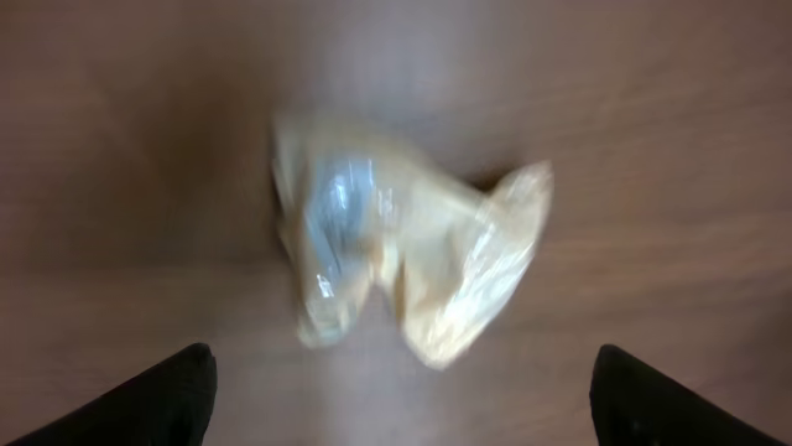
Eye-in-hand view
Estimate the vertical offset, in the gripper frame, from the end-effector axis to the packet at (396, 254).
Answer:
down 6.0 cm
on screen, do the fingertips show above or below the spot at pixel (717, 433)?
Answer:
above
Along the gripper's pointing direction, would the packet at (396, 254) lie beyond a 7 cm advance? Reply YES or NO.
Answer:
YES
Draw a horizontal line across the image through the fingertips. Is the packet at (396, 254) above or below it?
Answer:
above
